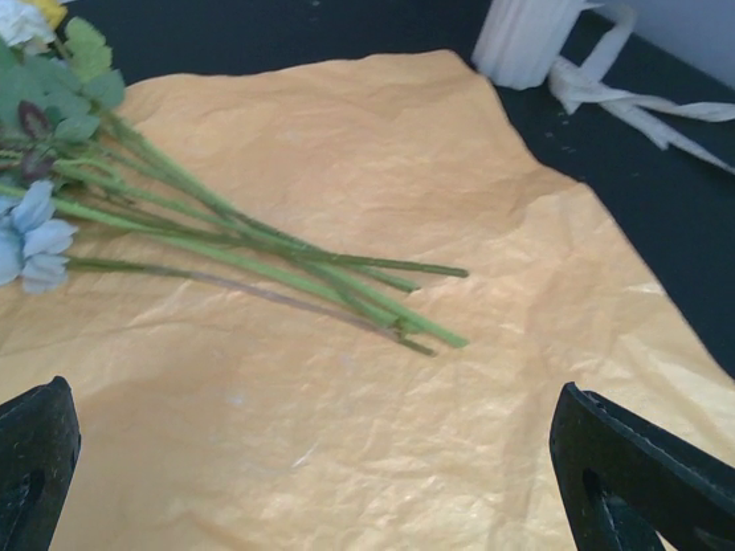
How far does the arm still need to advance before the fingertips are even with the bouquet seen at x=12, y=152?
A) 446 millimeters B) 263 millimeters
B)
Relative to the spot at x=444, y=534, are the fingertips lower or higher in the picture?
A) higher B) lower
A)
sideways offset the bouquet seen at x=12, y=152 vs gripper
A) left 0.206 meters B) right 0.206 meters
A)
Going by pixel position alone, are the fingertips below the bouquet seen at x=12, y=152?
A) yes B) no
A)
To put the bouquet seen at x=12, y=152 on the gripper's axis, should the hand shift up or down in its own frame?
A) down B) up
A)
